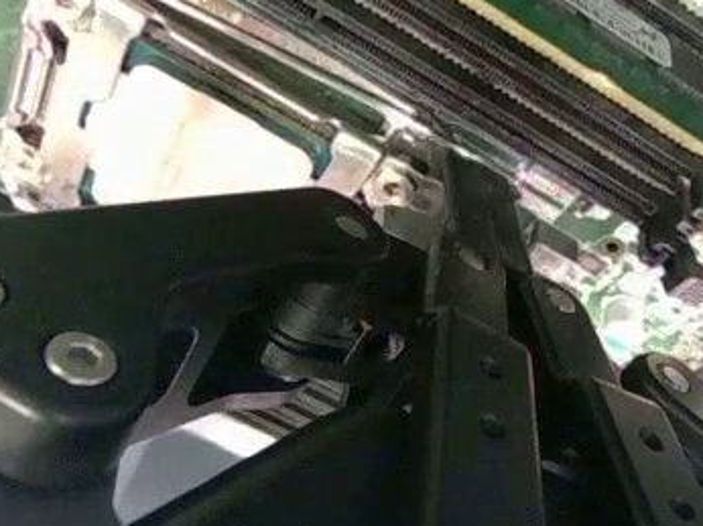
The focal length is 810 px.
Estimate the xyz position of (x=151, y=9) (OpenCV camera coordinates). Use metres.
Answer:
(-0.036, -0.046, 0.148)

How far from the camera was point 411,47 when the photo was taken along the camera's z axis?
0.465 ft

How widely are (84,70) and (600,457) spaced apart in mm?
120

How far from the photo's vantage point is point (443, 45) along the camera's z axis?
0.139 meters

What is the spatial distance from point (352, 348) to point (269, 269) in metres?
0.025

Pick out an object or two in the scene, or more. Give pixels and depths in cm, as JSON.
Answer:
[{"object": "cpu", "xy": [179, 147], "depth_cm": 16.4}]

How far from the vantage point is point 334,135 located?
0.511 feet

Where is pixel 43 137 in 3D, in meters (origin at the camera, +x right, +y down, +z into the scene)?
(-0.065, -0.027, 0.174)

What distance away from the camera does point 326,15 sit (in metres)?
0.140

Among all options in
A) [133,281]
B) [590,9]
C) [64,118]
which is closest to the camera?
[133,281]

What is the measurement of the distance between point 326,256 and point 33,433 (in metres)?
0.050

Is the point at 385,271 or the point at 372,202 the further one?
the point at 372,202

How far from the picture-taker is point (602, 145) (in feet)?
0.470

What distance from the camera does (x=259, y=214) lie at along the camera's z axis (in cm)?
11.4

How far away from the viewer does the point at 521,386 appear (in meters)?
0.093

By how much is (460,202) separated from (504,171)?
0.069 ft

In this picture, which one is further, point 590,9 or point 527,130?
point 527,130

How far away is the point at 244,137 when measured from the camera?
6.23 inches
